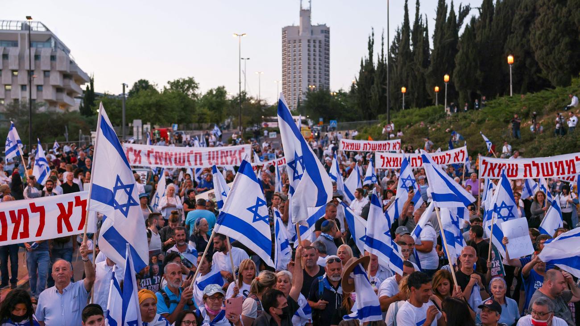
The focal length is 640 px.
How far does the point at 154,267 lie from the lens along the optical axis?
7.64m

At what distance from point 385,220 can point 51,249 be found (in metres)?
5.10

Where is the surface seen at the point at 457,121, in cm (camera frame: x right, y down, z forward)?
(1054, -265, 4059)

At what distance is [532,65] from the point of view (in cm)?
4294

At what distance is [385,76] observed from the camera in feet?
200

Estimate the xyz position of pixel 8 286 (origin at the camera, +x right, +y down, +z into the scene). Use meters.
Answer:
(-4.46, 1.95, 10.21)

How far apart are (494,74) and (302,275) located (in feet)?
144

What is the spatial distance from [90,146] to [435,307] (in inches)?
990

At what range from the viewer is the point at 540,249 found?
8195 mm

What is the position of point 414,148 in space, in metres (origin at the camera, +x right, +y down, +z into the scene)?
(7.00, -0.80, 36.25)

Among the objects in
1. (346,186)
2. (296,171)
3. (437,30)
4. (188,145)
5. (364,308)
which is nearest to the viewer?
(364,308)

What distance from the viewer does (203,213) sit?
10.2 metres

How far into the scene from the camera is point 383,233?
714 cm

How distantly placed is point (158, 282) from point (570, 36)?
34288 millimetres

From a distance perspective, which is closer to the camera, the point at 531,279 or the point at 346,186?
the point at 531,279

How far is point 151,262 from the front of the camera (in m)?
7.82

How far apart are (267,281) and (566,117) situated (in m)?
27.9

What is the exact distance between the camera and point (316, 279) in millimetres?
6391

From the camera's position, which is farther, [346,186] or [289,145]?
[346,186]

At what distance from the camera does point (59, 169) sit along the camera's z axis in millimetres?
20188

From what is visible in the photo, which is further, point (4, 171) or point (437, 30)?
point (437, 30)

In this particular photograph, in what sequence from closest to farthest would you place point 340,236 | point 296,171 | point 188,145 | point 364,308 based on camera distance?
point 364,308
point 296,171
point 340,236
point 188,145

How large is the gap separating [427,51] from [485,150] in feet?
85.2
